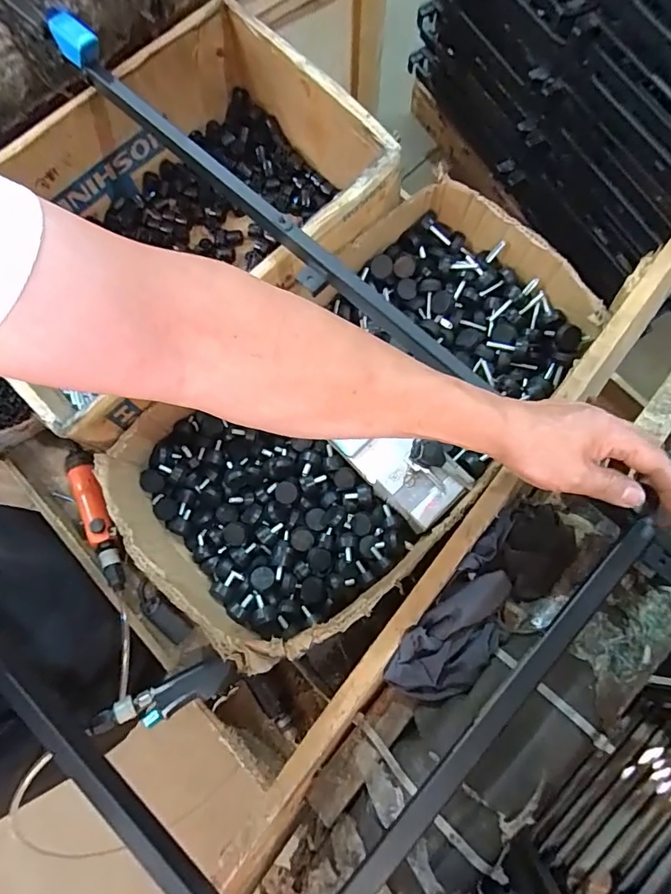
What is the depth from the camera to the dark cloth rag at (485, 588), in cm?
46.9
